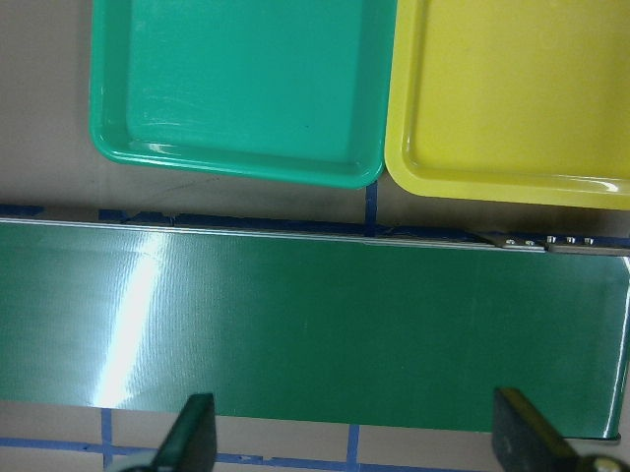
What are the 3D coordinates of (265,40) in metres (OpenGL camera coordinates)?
(-0.044, 0.165, -0.387)

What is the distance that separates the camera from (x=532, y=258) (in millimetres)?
338

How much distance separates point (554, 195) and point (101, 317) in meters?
0.374

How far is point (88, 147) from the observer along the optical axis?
1.345ft

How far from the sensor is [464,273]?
34.2 cm

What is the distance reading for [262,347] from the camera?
357 millimetres

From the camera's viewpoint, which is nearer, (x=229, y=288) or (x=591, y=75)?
(x=229, y=288)

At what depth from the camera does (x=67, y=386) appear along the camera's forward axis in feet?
1.205

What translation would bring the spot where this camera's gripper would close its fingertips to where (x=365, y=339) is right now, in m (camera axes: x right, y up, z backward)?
(0.026, -0.022, -0.192)

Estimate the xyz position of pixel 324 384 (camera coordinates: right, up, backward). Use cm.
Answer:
(0.6, -11.7, -35.9)

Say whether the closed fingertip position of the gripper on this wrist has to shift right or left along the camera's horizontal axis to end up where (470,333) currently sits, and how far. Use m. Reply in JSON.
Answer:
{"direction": "right", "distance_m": 0.105}

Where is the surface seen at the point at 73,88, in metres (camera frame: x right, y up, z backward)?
(-0.214, 0.130, -0.402)

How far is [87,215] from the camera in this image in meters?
0.420

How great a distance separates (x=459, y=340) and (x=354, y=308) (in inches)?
3.29

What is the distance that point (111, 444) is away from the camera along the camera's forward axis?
0.459 metres

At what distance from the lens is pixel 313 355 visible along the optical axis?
356 mm

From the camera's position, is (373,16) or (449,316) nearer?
(449,316)

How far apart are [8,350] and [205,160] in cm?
21.9

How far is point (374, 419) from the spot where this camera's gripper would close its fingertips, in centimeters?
22.3

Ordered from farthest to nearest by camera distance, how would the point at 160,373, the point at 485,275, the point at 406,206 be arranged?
the point at 406,206, the point at 160,373, the point at 485,275

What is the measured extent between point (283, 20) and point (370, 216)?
18.3cm

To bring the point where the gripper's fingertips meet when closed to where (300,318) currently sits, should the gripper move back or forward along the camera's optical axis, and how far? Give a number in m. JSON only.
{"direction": "forward", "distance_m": 0.192}

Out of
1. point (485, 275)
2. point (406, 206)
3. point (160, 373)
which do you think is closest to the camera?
point (485, 275)

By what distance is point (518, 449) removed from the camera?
12.6cm

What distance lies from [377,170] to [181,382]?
0.232 meters

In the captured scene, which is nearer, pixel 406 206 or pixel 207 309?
pixel 207 309

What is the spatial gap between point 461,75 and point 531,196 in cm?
11.7
